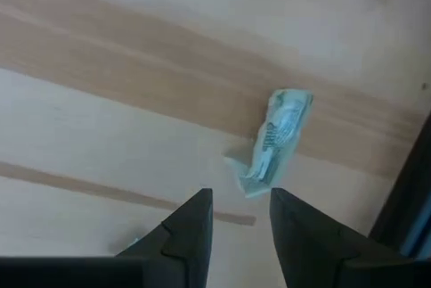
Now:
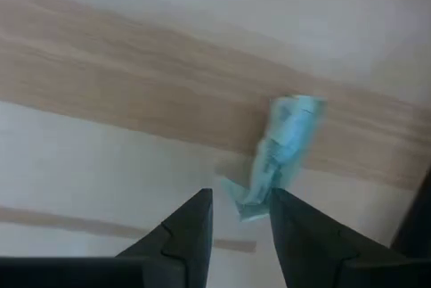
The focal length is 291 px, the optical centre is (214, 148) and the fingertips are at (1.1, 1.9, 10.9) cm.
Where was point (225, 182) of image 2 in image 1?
[229, 161]
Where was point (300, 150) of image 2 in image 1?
[294, 135]
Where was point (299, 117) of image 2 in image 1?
[293, 106]
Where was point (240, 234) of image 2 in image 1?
[242, 209]
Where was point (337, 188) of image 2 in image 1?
[327, 173]
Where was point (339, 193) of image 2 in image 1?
[328, 178]
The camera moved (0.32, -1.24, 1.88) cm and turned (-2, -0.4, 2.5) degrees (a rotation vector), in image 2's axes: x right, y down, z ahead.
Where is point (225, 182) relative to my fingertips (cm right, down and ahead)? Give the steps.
In image 1: (229, 161)
Lens distortion: small
Without the rotation = (229, 161) rotated by (2, 0.4, -2.5) degrees = (231, 150)
Parallax in y = 150 - 182 = -32 px
Pixels from centre = 150 - 148 = 2 px
Depth = (focal length * move down - pixels from centre * move ahead) / parallax = (291 * (-1.24) - 2 * 1.88) / (-32) = (-360.84 - 3.76) / (-32) = -364.6 / (-32) = 11.4 cm
Right of the camera = (x - centre x) * depth / focal length = (225 - 214) * 11.4 / 291 = 0.4 cm
Down from the camera = (y - centre y) * depth / focal length = (182 - 148) * 11.4 / 291 = 1.3 cm
From the fingertips = (right, down, depth) - fingertips = (0.4, 1.3, 11.4) - (1.1, 1.9, 10.9) = (-0.7, -0.6, 0.5) cm
If I closed now, would that point be between the fingertips? maybe
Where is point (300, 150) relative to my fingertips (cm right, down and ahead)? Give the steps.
In image 1: (294, 135)
Lens distortion: small
Without the rotation = (294, 135) rotated by (2, 0.4, -2.5) degrees = (296, 121)
Parallax in y = 121 - 150 = -29 px
Pixels from centre = 121 - 148 = -27 px
Depth = (focal length * move down - pixels from centre * move ahead) / parallax = (291 * (-1.24) - (-27) * 1.88) / (-29) = (-360.84 - (-50.76)) / (-29) = -310.08 / (-29) = 10.7 cm
Right of the camera = (x - centre x) * depth / focal length = (300 - 214) * 10.7 / 291 = 3.2 cm
Down from the camera = (y - centre y) * depth / focal length = (150 - 148) * 10.7 / 291 = 0.1 cm
From the fingertips = (right, down, depth) - fingertips = (3.2, 0.1, 10.7) - (1.1, 1.9, 10.9) = (2.1, -1.8, -0.2) cm
If I closed now, would that point be between the fingertips? maybe
